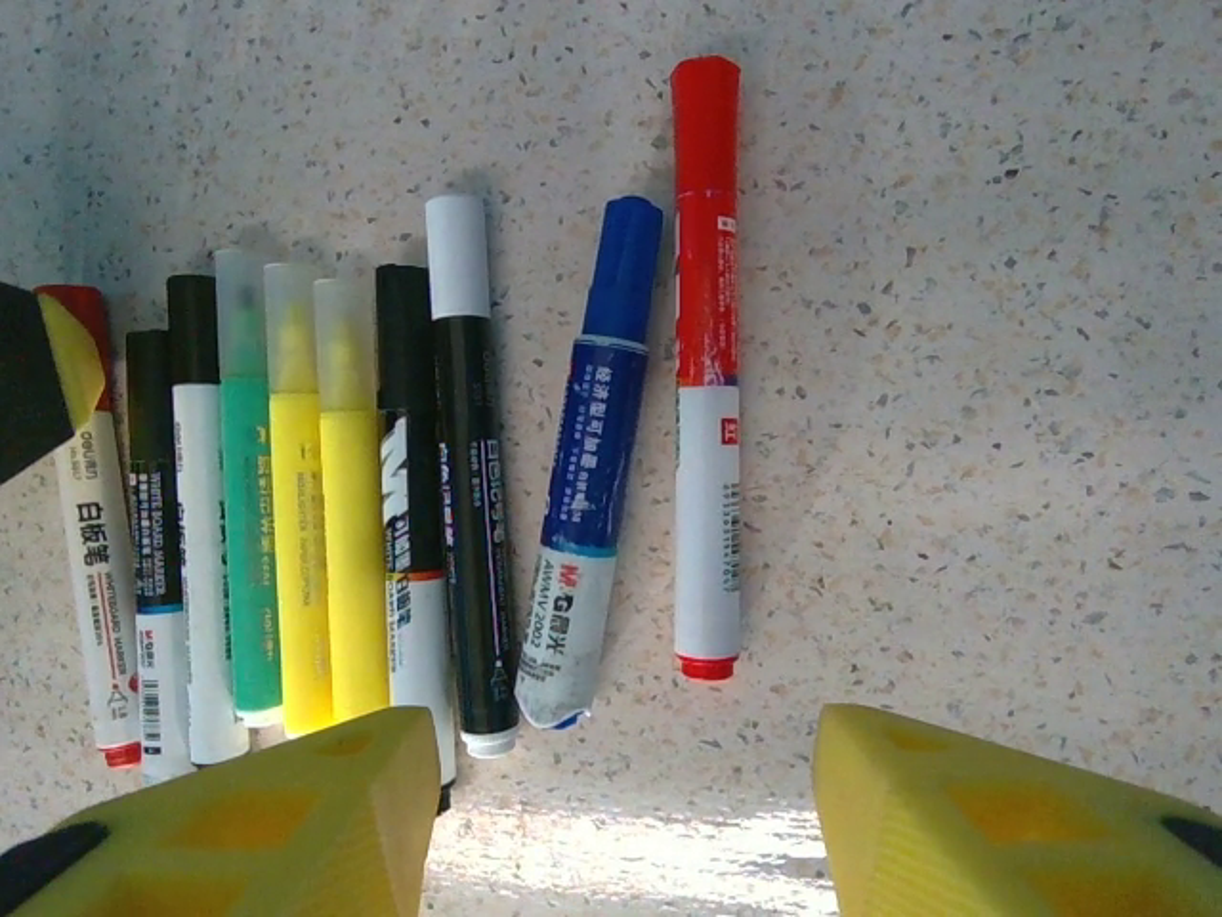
(1) The blue pen seen at 575,572 is the goal: which vertical direction on screen gets the blue cap seen at 621,291 there?
Solution: Down
(2) Which vertical direction in the image is the red pen seen at 701,85 from the blue pen seen at 575,572? Answer up or down.
Solution: Up
(3) Is the red pen seen at 701,85 more than 0.031m wide from edge to edge? Answer yes or no.
Solution: No
